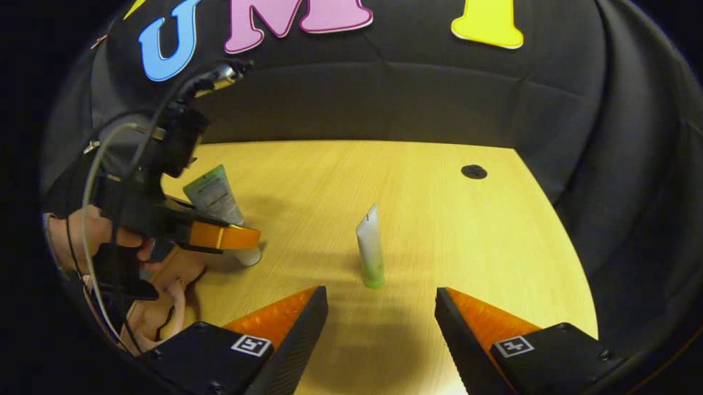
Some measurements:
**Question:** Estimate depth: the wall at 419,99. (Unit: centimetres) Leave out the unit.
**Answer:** 42

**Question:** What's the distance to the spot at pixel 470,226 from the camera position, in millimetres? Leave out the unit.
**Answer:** 289

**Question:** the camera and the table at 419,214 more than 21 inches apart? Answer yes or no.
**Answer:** no

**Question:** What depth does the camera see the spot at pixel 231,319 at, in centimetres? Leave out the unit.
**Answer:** 22

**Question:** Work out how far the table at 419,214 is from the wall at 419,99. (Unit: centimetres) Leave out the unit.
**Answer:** 28

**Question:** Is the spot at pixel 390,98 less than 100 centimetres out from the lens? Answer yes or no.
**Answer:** yes

